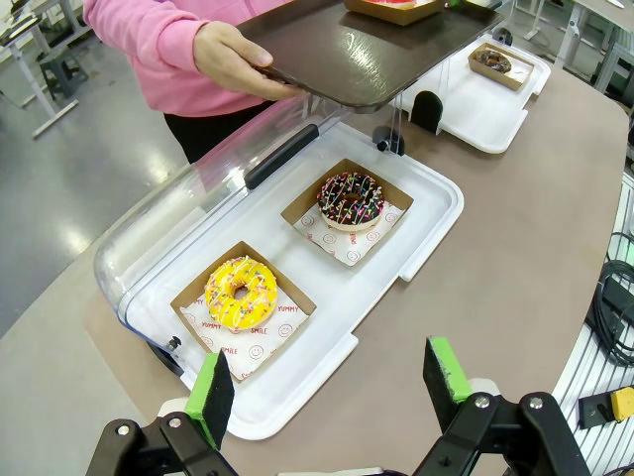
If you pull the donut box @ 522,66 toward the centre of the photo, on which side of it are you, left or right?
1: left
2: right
1
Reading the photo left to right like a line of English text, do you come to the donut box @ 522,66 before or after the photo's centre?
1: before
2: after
2
